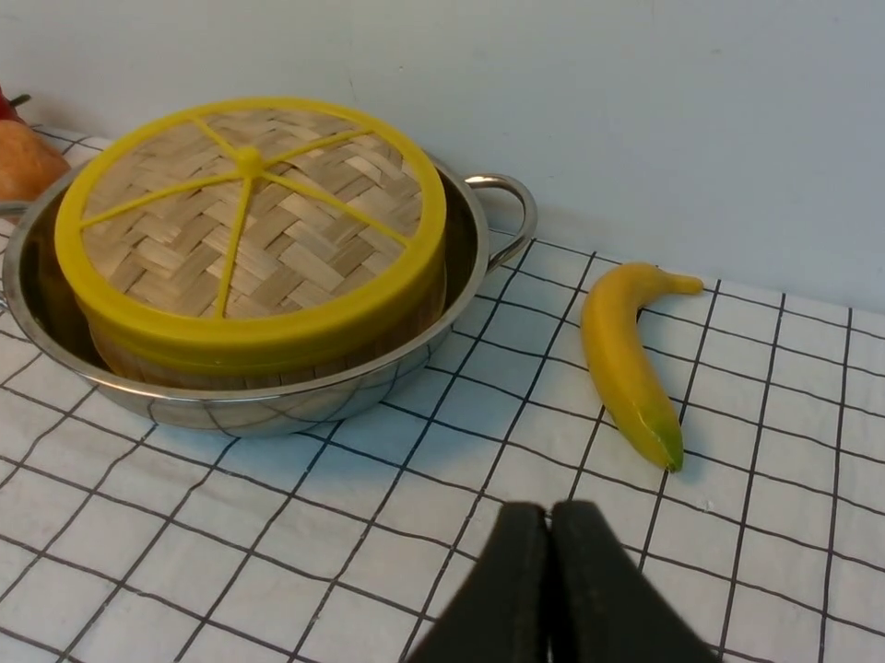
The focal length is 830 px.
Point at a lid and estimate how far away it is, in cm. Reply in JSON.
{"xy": [250, 219], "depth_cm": 46.7}
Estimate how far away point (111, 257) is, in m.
0.460
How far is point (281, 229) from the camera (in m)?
0.467
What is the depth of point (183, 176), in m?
0.490
